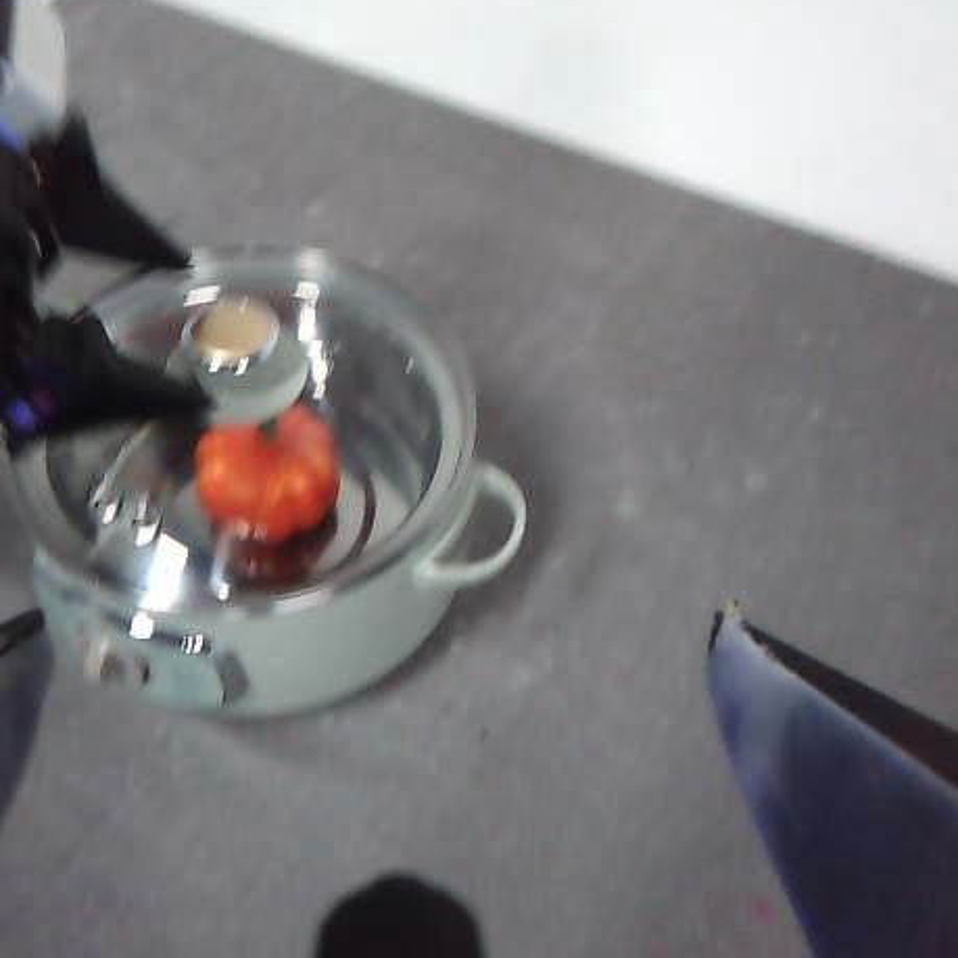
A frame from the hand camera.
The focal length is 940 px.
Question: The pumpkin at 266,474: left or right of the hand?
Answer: Left.

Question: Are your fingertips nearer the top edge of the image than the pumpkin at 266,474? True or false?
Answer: False.

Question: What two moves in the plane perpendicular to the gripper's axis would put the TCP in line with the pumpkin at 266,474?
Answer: Left: 2.4 inches, down: 4.6 inches.

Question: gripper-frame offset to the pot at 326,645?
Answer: Left: 1.1 inches, down: 7.0 inches, forward: 10.8 inches.

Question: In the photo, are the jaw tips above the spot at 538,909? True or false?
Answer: True.

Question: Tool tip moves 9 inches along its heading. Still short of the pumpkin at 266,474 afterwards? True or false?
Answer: True.

